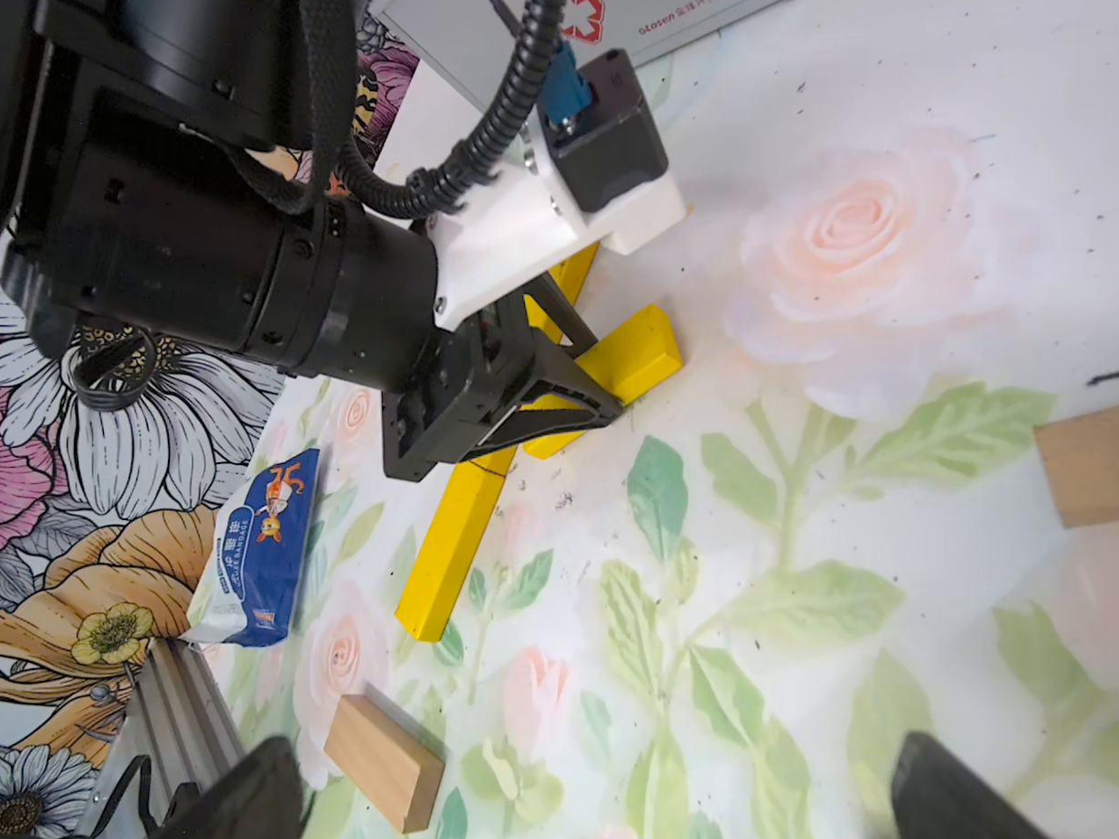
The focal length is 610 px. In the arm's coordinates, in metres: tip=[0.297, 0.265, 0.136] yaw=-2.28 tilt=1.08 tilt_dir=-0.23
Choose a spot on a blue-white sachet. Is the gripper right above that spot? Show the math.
Blue-white sachet: at (258, 557)
Spot straight below the gripper: (878, 741)
Error right in the image ≈ -0.418 m
Error up in the image ≈ 0.103 m
Image right, in the arm's axes = (cos(yaw), sin(yaw)) = (cos(-2.28), sin(-2.28)) = (-0.651, -0.759)
Image up, in the arm's axes = (-sin(yaw), cos(yaw)) = (0.759, -0.651)
Move = error right × image right + error up × image up = -0.418 × (-0.651, -0.759) + 0.103 × (0.759, -0.651) = (0.350, 0.250) m
Goal = tip + move = (0.297, 0.265) + (0.350, 0.250) = (0.647, 0.515) m
Distance to move = √(0.350² + 0.250²) = 0.430 m
Lined up (within 0.02 m)? 0.430 ≥ 0.02, so no
